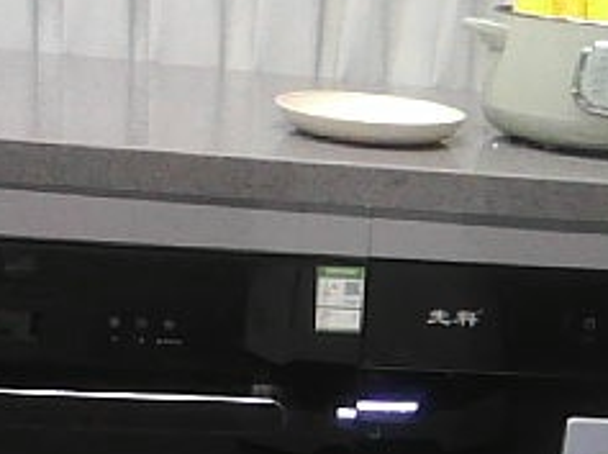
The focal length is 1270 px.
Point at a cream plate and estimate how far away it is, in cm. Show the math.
Location: (434, 124)
Opposite edges: (285, 111), (461, 124)
Size in the image = sqrt((461 - 285)**2 + (124 - 111)**2) = 176 px
Real size ~ 17.5 cm
Depth = focal length * real size / size in the image = 1270 * 17.5 / 176 = 126.3 cm
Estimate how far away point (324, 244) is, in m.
1.178
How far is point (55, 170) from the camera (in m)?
1.119
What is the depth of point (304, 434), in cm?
123.1
